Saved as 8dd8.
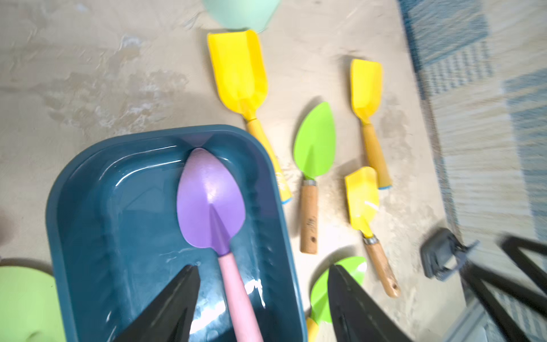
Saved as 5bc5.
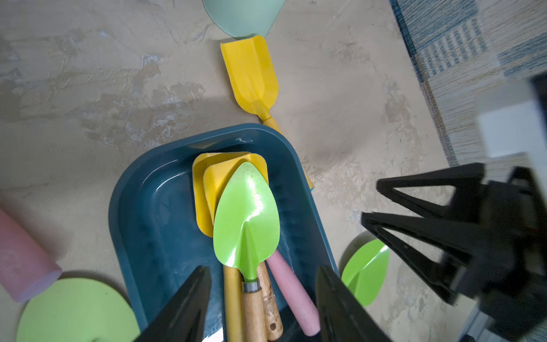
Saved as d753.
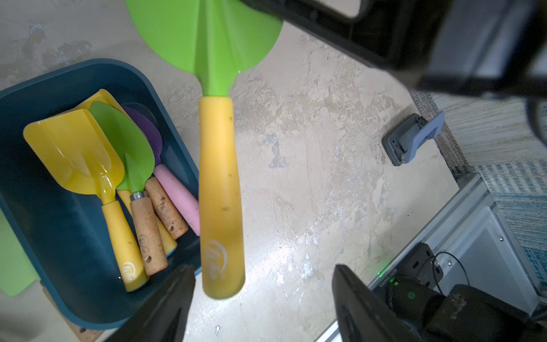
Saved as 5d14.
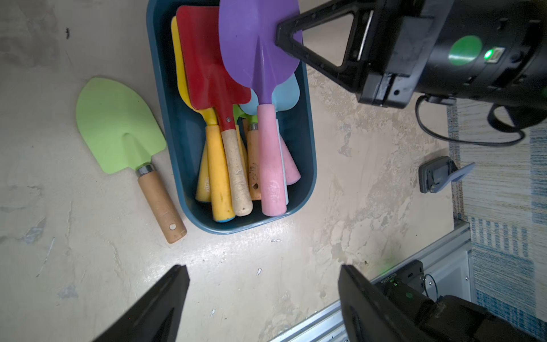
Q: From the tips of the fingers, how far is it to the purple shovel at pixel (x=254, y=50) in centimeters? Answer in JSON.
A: {"result_cm": 16.2}
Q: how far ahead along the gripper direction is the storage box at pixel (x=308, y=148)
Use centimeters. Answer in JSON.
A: {"result_cm": 16.5}
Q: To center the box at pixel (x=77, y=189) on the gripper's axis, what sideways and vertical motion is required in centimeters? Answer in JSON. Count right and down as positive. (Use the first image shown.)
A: {"right_cm": -13.1, "down_cm": -1.4}
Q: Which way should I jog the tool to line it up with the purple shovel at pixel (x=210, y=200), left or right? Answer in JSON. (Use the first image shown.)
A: {"result": "left"}
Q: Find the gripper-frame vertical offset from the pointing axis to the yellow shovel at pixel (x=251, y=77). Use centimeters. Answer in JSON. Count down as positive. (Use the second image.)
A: {"down_cm": -7.2}
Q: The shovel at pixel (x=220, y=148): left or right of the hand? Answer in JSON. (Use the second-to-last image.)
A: {"result": "left"}
